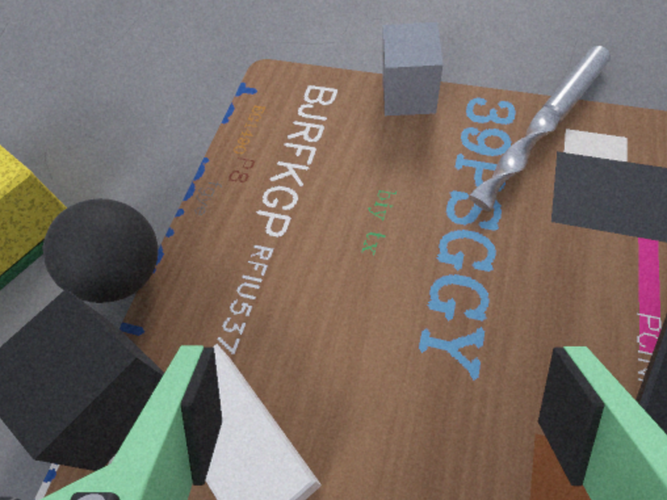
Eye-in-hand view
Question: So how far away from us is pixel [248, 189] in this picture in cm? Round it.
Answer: about 24 centimetres

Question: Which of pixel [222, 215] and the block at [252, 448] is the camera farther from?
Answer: pixel [222, 215]

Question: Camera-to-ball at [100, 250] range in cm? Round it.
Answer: about 18 centimetres

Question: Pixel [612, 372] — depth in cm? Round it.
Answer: about 19 centimetres

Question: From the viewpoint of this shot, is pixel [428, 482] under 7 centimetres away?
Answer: no

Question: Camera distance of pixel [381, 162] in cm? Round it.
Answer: about 24 centimetres

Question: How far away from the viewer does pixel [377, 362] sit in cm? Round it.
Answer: about 19 centimetres

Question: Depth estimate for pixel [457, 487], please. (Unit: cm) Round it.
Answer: about 17 centimetres

